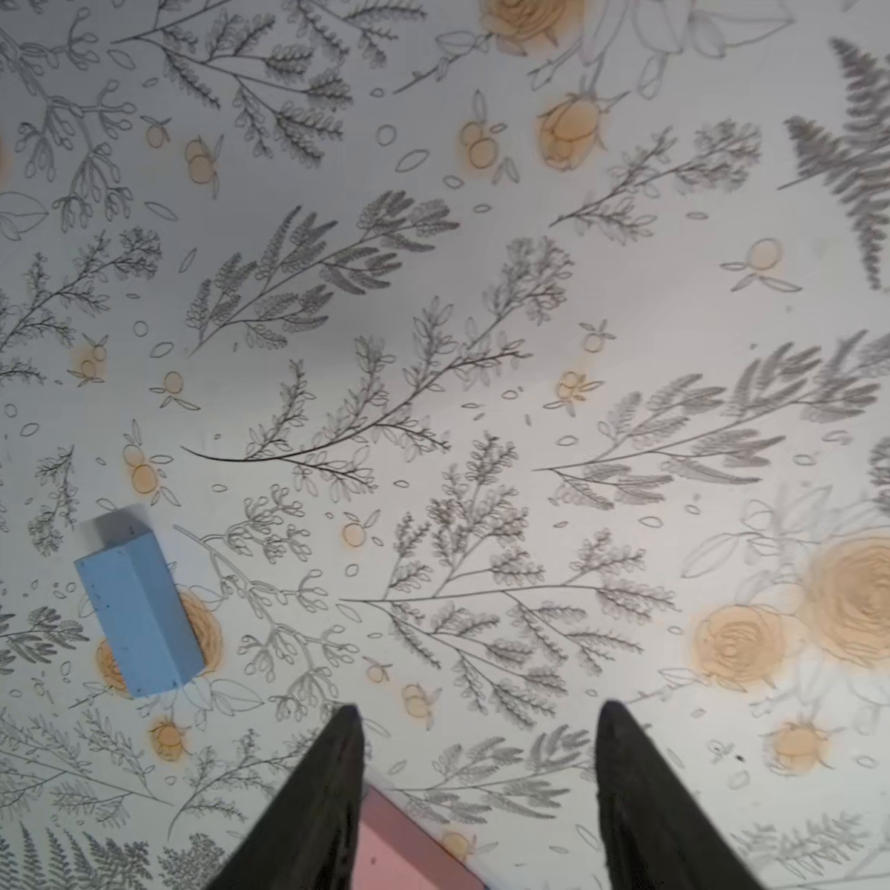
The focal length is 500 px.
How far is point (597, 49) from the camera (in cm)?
14.2
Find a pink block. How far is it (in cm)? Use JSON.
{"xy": [403, 860], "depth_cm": 19.7}
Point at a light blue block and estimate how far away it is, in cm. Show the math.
Location: (126, 576)
Opposite edges: (113, 546), (170, 689)
Size in the image = √((170 - 113)² + (689 - 546)²) = 154 px
True size ≈ 6.0 cm
Distance from the camera = focal length · true size / size in the image = 500 · 6.0 / 154 = 19.5 cm
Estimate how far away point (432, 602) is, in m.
0.188
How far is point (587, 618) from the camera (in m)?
0.176
